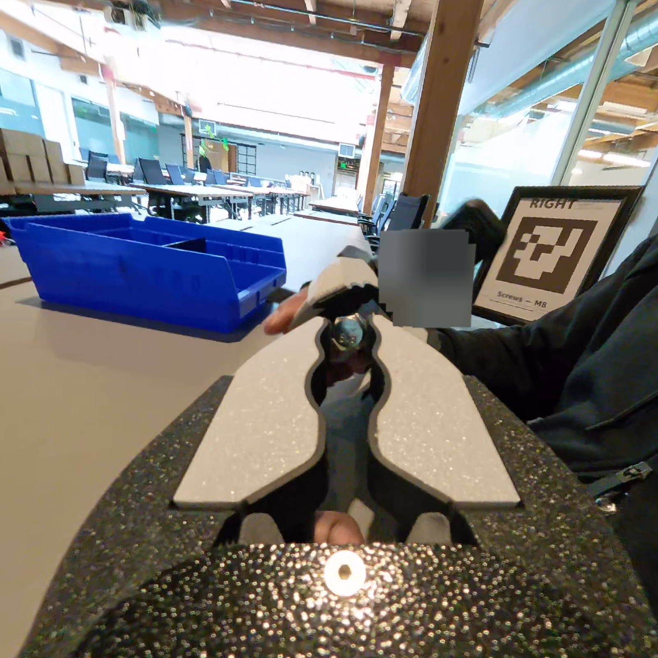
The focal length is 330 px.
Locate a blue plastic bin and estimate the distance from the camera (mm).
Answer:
(138, 271), 423 mm

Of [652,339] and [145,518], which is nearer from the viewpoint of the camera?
[145,518]

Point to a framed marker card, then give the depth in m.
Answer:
[551,254], 0.680 m

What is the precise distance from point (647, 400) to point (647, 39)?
3.636 m

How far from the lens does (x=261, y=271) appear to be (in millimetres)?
596

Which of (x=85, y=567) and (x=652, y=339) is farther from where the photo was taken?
(x=652, y=339)

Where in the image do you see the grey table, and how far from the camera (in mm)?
(61, 403), 282 mm

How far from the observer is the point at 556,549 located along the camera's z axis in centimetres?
5.2

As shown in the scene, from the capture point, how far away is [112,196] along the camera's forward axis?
2.776 metres

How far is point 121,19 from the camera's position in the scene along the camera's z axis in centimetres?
495.5

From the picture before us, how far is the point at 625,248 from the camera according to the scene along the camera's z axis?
1.806 m

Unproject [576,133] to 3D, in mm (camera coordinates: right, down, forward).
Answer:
(1870, -1460, 2474)

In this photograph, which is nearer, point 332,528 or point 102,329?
point 332,528

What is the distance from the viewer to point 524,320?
69.3 cm

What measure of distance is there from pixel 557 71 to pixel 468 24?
256.6cm

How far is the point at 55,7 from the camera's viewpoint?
5.373 metres

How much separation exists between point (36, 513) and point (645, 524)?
0.343 meters

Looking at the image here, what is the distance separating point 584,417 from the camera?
248mm

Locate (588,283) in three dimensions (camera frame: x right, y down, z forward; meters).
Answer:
(0.506, -0.086, 0.616)

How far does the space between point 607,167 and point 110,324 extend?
3.280m
